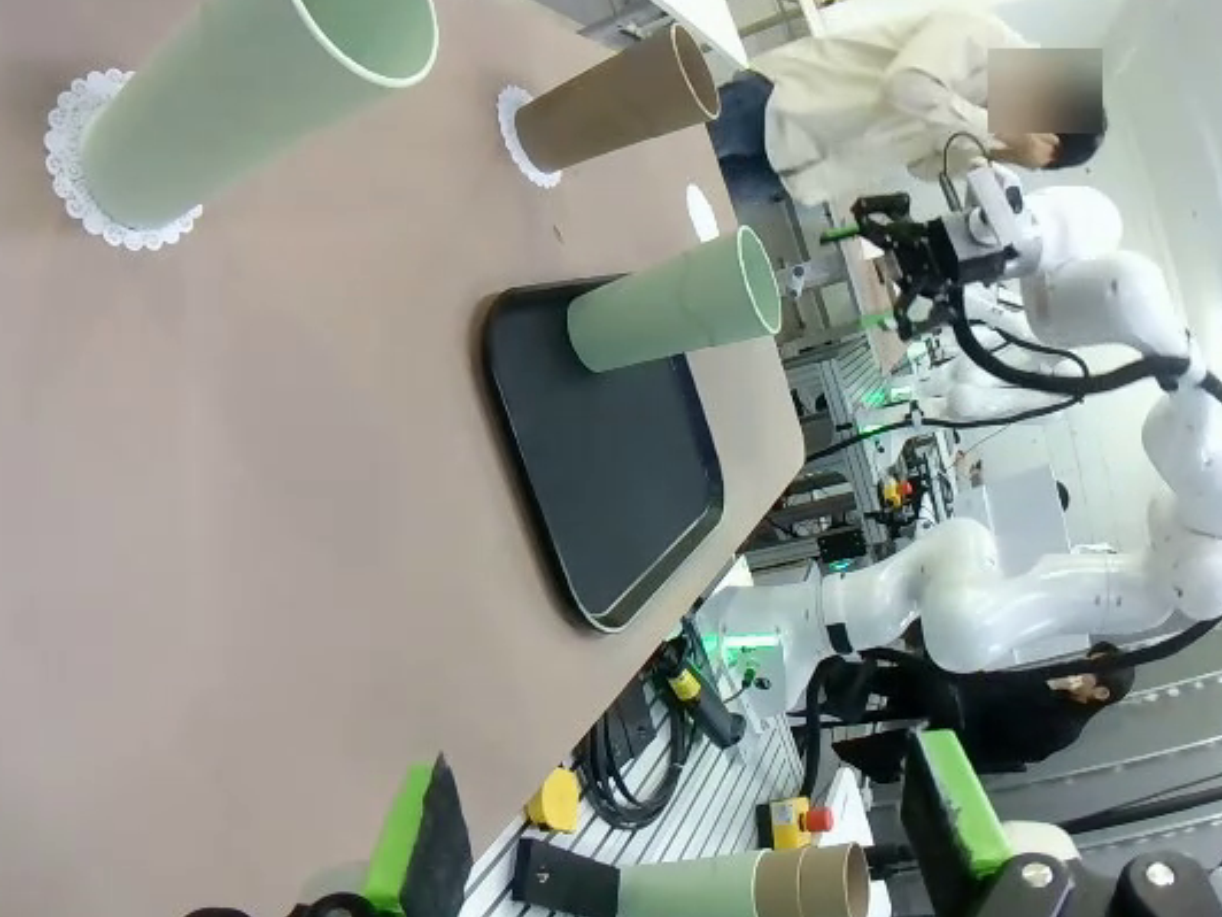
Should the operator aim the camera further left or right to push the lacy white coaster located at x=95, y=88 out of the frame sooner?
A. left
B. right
B.
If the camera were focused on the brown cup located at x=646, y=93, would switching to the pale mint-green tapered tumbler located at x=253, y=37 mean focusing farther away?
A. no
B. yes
A.
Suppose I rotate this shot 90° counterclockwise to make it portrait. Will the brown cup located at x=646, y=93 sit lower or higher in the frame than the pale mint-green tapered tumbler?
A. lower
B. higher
B.
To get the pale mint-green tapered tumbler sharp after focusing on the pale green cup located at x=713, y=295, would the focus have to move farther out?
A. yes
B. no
B.
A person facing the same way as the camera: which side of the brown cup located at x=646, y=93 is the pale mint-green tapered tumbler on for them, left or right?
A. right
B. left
B.
